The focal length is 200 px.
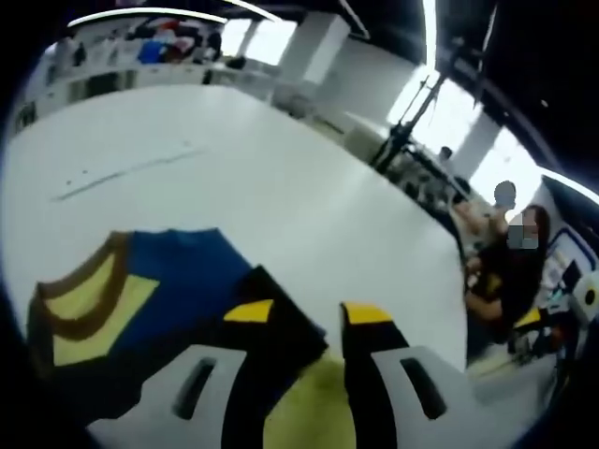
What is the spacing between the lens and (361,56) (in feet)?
11.409

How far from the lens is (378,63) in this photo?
134.01 inches

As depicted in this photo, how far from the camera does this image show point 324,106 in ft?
14.454

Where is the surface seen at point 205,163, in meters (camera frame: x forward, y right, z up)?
(0.282, -0.162, 0.089)

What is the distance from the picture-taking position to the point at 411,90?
11.092ft

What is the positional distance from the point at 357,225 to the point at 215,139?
1.047ft

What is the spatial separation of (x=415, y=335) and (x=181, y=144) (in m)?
0.475

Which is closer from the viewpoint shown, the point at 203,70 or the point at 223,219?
the point at 223,219

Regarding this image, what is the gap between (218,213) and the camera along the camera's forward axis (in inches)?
8.77

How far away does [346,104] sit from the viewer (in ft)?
13.679

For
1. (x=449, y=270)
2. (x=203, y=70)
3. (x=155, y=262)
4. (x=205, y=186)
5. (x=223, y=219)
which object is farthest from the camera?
(x=203, y=70)

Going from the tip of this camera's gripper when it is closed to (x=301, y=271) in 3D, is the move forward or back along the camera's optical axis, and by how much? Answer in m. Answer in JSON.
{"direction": "forward", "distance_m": 0.089}

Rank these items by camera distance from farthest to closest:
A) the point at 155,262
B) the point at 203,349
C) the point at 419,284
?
the point at 419,284
the point at 155,262
the point at 203,349

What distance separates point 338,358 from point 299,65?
447.7 centimetres

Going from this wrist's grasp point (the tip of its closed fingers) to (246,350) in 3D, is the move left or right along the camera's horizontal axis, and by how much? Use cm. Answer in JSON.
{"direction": "left", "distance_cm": 2.0}

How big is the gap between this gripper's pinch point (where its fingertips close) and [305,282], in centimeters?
8.2

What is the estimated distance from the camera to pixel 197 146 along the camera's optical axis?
0.307 m

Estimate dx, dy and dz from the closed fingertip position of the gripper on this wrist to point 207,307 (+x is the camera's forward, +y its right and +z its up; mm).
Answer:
(12, -78, -22)

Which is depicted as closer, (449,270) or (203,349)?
(203,349)

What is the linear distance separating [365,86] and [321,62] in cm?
123.6

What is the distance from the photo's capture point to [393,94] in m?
3.610

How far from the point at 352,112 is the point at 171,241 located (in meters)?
4.942

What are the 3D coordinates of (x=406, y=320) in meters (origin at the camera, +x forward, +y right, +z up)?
(0.213, 0.132, -0.134)

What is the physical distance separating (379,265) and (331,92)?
16.591ft

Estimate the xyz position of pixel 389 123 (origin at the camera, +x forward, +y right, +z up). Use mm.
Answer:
(3949, 1928, 2192)

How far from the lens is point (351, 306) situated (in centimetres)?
9.4

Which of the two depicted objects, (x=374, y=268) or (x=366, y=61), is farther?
(x=366, y=61)
